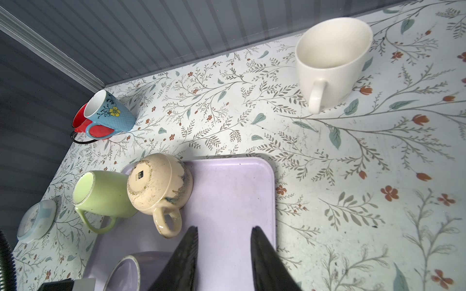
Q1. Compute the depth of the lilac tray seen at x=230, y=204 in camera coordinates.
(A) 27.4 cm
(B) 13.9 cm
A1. A

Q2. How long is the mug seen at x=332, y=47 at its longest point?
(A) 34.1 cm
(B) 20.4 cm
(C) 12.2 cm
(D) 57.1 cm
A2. C

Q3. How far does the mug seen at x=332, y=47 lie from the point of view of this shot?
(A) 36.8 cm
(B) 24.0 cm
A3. B

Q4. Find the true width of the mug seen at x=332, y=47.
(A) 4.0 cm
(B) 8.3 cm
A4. B

